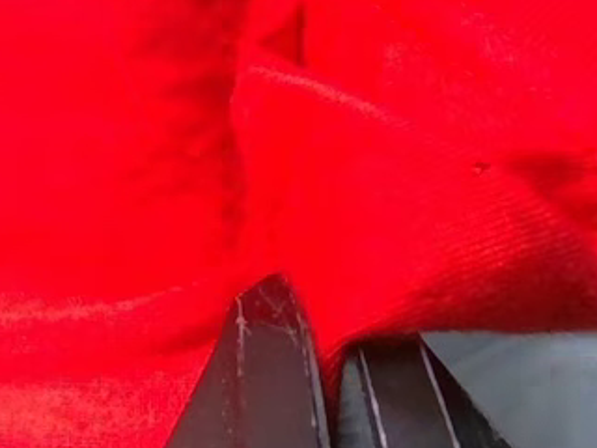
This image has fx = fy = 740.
Tell me the distance from the camera to the spot at column 178, row 157. Use m. Answer in a sentence. Measured from the camera, the spot at column 178, row 157 is 0.106 metres away.
Estimate how far from the lens the spot at column 47, row 251 is. Use m. Answer in a sentence. The estimated depth of the spot at column 47, row 251 from the camera is 0.105 metres.
What's the distance from my viewpoint to the spot at column 129, row 198 (m)? Answer in a sentence. From the lens, the spot at column 129, row 198 is about 0.106 metres away.
